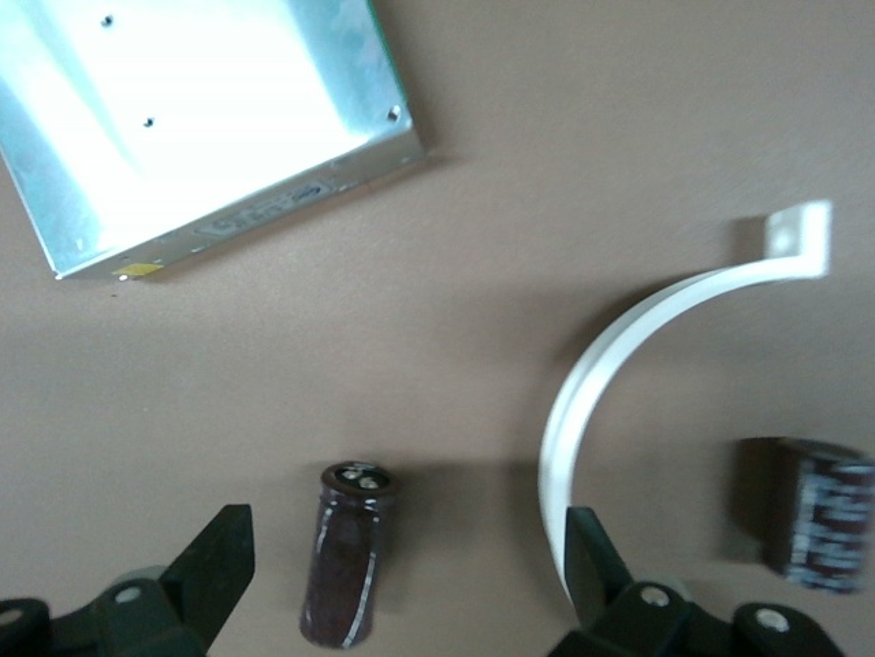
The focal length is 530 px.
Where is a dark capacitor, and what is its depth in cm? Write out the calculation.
Position in the image: (349, 552)
Opposite edges: (312, 550), (380, 560)
Size in the image = √((380 − 312)² + (560 − 550)²) = 69 px
True size ≈ 2.5 cm
Distance from the camera = focal length × true size ÷ size in the image = 530 × 2.5 ÷ 69 = 19.2 cm
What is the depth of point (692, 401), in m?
0.203
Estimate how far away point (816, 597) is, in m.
0.208
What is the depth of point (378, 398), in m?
0.212
